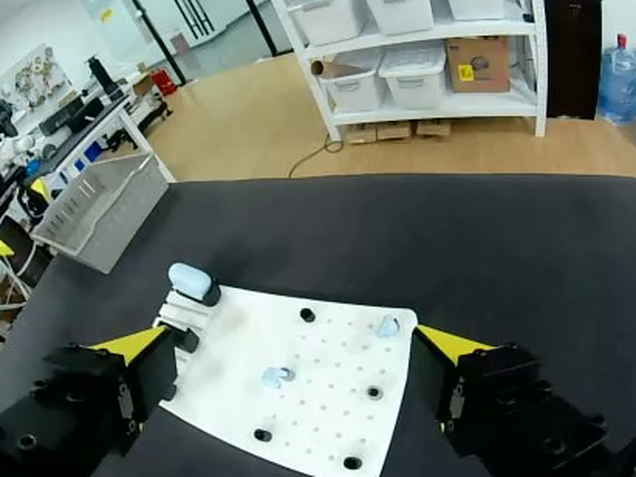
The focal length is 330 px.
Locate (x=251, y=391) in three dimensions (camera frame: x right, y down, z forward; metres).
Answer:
(-0.059, 0.141, 0.274)

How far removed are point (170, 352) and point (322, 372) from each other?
19.1cm

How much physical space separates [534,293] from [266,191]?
1.210ft

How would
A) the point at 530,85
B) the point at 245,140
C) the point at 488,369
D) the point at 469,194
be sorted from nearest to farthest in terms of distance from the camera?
the point at 488,369
the point at 469,194
the point at 530,85
the point at 245,140

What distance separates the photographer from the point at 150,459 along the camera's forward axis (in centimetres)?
25.4

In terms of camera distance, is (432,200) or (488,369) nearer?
(488,369)

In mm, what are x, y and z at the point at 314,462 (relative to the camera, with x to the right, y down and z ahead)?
(0, 179, 217)

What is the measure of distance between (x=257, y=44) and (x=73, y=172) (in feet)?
9.145

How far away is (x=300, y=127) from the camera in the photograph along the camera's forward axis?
2.084 meters

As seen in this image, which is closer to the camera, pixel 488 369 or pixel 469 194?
pixel 488 369

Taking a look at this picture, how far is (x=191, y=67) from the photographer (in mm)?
3805

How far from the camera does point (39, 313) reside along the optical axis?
487 mm

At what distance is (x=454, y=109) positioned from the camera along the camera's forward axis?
4.641ft

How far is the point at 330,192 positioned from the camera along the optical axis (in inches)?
16.48

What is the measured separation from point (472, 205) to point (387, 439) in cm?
24.8

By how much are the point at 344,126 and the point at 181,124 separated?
195.3 cm

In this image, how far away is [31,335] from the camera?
450 millimetres

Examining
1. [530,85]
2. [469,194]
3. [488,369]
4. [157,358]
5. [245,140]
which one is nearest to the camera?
[488,369]

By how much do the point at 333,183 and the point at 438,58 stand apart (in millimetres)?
1306

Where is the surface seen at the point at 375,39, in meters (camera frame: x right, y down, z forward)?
(0.263, -0.870, 1.237)

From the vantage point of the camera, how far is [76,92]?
3330mm

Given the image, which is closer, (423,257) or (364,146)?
(423,257)

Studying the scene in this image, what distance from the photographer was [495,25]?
0.999m
